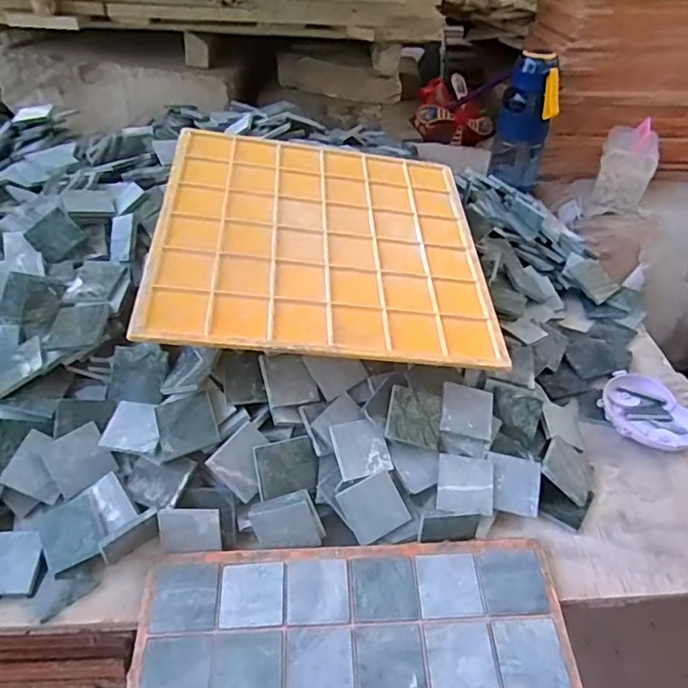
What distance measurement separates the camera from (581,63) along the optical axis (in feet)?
2.978

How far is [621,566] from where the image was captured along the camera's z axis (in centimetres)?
46.4

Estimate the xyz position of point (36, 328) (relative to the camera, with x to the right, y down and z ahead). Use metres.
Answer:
(-0.294, -0.015, 0.533)

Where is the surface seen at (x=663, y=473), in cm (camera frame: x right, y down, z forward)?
(30.0, 12.2, 52.3)

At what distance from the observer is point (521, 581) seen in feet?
1.453

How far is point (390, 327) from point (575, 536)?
24.2 cm

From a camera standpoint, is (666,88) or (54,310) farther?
(666,88)

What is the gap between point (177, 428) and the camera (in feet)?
1.572

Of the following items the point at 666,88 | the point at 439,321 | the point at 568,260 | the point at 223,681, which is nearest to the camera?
the point at 223,681

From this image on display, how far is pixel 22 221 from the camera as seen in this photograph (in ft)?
1.965

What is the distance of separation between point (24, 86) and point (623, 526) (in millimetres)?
1182

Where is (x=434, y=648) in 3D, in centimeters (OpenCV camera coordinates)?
(6.8, 22.7, 41.6)

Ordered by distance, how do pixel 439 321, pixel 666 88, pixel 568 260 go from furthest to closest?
pixel 666 88, pixel 568 260, pixel 439 321

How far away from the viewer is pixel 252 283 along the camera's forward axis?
507 millimetres

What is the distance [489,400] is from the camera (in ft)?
1.722

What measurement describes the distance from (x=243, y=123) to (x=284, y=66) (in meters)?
0.493

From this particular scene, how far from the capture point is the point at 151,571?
456 mm

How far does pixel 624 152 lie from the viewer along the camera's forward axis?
934mm

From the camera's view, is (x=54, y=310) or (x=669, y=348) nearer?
(x=54, y=310)

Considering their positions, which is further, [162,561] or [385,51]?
[385,51]

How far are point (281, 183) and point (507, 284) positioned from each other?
274 millimetres

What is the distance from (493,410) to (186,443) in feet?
0.917

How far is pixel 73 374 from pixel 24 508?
0.122 m
